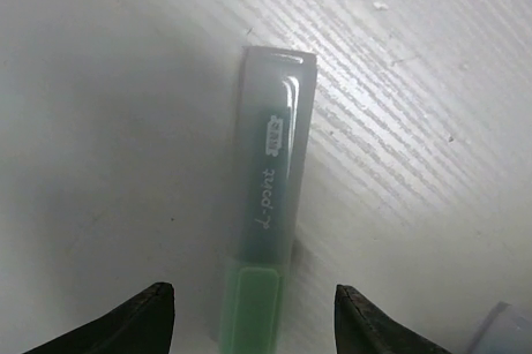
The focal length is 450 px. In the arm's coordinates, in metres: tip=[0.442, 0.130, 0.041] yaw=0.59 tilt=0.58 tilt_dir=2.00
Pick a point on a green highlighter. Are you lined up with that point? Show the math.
Green highlighter: pixel (266, 217)
Going straight down, the gripper lands at: (249, 276)
Offset right in the image ≈ 0.006 m
Offset up in the image ≈ 0.021 m
Image right, in the arm's axes = (cos(yaw), sin(yaw)) = (cos(0.59), sin(0.59)) = (0.831, 0.556)
Image up, in the arm's axes = (-sin(yaw), cos(yaw)) = (-0.556, 0.831)
Move = offset right × image right + offset up × image up = 0.006 × (0.831, 0.556) + 0.021 × (-0.556, 0.831) = (-0.007, 0.021) m
Goal = tip + move = (0.442, 0.130) + (-0.007, 0.021) = (0.435, 0.151) m
Distance to move = √((-0.007)² + 0.021²) = 0.022 m
Lined up (within 0.02 m)? 0.022 ≥ 0.02, so no
